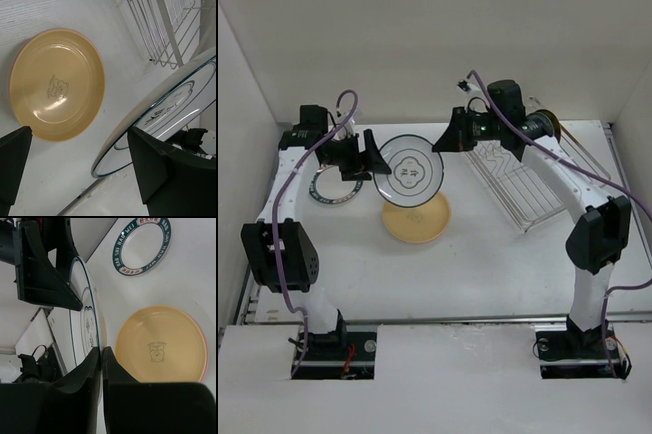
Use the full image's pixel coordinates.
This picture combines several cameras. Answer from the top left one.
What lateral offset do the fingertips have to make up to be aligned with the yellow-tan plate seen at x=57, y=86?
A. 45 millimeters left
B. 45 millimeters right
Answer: A.
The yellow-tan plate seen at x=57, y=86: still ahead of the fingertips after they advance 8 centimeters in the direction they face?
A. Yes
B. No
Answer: A.
